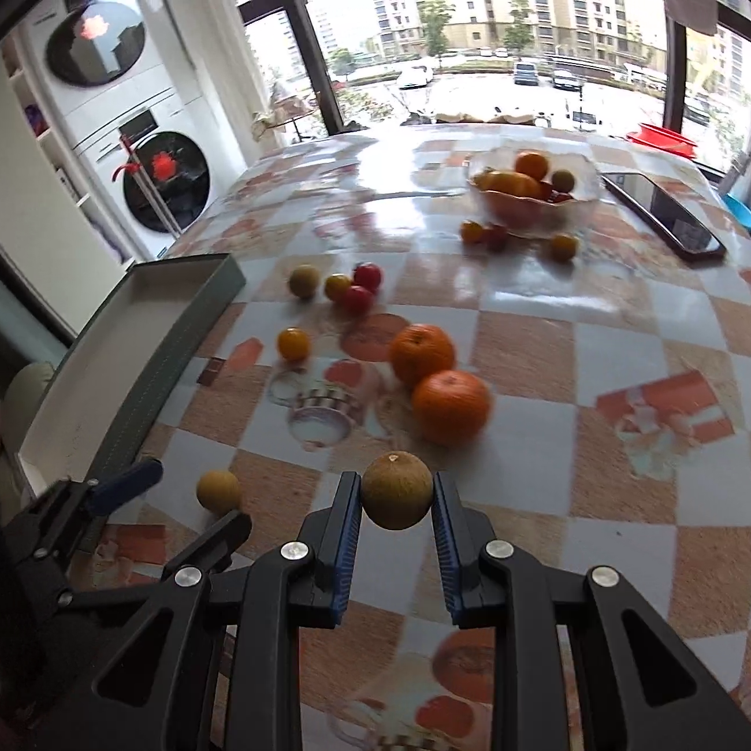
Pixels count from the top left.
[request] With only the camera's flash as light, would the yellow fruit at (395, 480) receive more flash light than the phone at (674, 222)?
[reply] yes
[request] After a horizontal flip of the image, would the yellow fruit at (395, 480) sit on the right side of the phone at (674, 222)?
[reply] yes
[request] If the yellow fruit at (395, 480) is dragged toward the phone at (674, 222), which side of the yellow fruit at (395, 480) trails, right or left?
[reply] left
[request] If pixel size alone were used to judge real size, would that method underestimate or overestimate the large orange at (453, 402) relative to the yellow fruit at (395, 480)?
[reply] underestimate
